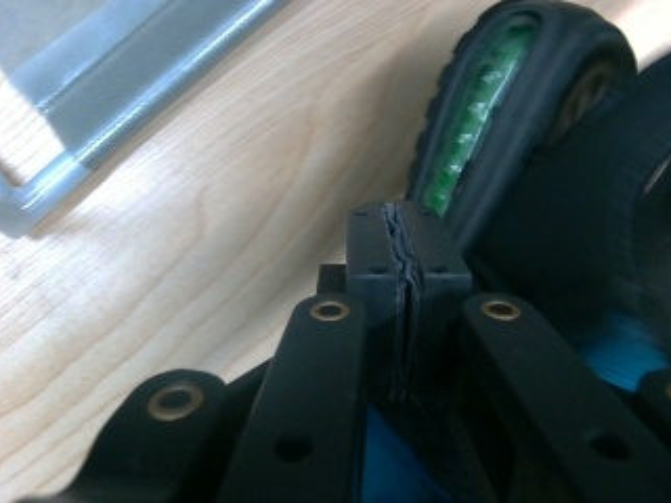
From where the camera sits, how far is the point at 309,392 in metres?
0.061

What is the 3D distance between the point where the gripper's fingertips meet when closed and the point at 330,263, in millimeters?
62

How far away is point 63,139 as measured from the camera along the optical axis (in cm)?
16.7

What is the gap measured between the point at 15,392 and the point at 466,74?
0.617 ft

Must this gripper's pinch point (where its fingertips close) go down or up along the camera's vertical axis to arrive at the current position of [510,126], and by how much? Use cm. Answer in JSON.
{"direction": "up", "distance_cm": 3.5}

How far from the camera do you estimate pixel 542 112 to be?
0.114m

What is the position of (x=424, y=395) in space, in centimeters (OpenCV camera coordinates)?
(1.9, 3.0, 9.3)

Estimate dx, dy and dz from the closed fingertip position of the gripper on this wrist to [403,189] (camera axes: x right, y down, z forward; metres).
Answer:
(0.010, -0.025, 0.060)

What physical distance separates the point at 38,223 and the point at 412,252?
0.460 feet

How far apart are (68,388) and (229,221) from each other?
0.085 meters

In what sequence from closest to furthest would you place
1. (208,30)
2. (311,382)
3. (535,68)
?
(311,382) → (535,68) → (208,30)

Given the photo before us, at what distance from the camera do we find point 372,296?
88 mm

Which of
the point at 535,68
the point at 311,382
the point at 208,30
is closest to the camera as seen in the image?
the point at 311,382

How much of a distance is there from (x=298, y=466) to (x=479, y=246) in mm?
96

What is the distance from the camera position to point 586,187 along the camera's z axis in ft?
0.332

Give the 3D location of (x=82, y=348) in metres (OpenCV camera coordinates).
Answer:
(-0.092, 0.036, 0.170)

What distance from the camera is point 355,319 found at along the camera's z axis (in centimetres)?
7.8

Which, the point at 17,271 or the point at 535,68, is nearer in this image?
the point at 535,68

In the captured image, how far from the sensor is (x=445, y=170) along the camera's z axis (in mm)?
134

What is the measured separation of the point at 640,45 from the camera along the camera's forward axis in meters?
0.172

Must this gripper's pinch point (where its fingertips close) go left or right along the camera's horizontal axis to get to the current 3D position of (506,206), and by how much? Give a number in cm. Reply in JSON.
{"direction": "right", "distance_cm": 3.2}

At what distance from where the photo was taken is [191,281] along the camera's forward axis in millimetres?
170

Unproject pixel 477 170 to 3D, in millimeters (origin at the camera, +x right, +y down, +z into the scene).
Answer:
(40, -23, 125)

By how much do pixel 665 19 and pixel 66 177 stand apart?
234mm

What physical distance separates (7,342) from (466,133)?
17.4cm

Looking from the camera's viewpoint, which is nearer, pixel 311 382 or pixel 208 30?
pixel 311 382

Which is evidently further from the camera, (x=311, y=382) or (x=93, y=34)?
(x=93, y=34)
